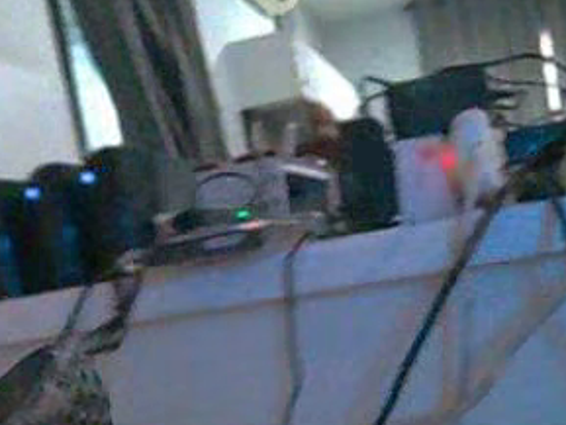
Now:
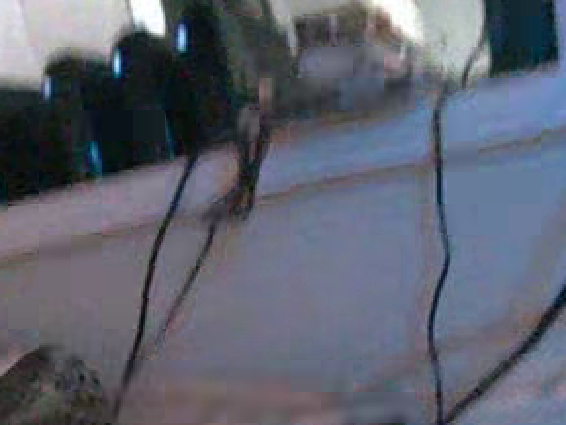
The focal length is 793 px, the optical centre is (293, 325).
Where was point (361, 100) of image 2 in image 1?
[225, 249]
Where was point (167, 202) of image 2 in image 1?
[64, 321]
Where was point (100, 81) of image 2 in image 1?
[17, 206]
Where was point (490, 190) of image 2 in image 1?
[332, 327]
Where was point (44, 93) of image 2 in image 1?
out of view
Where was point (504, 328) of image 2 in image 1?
out of view
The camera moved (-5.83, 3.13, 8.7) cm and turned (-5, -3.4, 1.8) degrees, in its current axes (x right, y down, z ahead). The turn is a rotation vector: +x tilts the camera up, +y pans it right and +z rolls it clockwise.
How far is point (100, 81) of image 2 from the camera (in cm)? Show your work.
Match in image 1: (17, 206)
Lens distortion: small
With the camera's turn undone = (17, 206) rotated by (5, 3.4, -1.8) degrees = (60, 145)
Parallax in y = 145 − 81 = 64 px
Pixels from centre = 145 − 325 = -180 px
Depth = (focal length × move down − pixels from centre × move ahead) / parallax = (793 × 3.13 − (-180) × 8.7) / 64 = (2482.09 − (-1566)) / 64 = 4048.09 / 64 = 63.3 cm
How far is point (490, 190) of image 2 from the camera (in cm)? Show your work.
Match in image 1: (332, 327)
Lens distortion: small
With the camera's turn undone = (332, 327) rotated by (5, 3.4, -1.8) degrees = (379, 255)
Parallax in x = 379 − 490 = -111 px
Pixels from centre = 379 − 293 = 86 px
Depth = (focal length × move right − pixels from centre × move ahead) / parallax = (793 × (-5.83) − 86 × 8.7) / (-111) = (-4623.19 − 748.2) / (-111) = -5371.39 / (-111) = 48.4 cm
